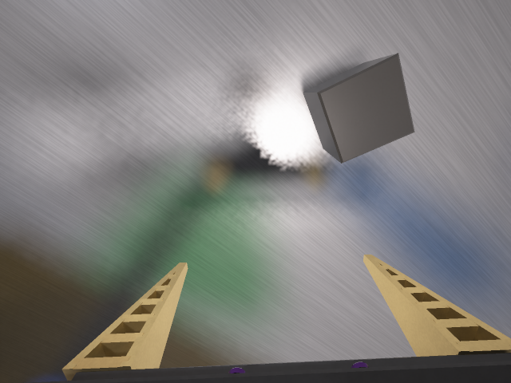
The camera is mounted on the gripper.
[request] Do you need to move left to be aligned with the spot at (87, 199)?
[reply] yes
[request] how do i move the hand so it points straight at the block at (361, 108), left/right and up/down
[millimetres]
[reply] 40 millimetres to the right, 80 millimetres up
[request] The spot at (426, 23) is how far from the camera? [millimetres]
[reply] 133 millimetres
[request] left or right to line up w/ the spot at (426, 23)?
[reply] right
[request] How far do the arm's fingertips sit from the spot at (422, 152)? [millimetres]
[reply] 126 millimetres
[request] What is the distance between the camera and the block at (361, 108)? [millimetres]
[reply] 114 millimetres
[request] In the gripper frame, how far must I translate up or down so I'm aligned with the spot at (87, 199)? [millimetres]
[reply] 16 millimetres up
